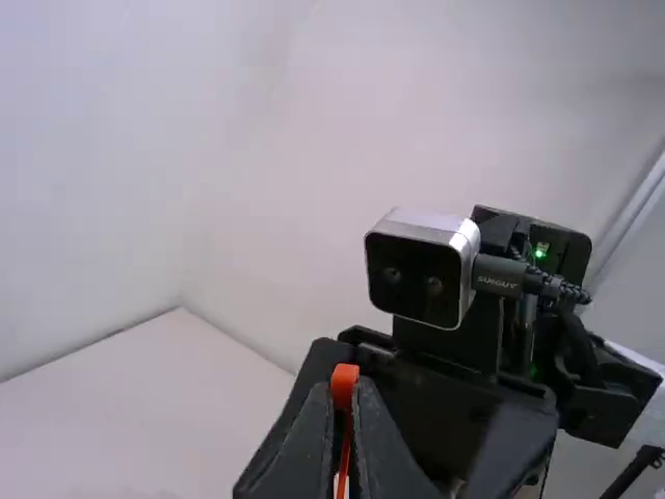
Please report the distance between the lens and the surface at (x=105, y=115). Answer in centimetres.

about 56.2 cm

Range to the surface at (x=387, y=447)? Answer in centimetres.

about 6.3 cm

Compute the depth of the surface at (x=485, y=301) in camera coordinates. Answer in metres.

about 0.160 m

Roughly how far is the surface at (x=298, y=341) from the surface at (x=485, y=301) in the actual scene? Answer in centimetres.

about 87.6 cm

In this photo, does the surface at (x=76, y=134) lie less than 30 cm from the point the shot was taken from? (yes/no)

no

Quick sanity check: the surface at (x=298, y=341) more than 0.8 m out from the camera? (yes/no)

yes

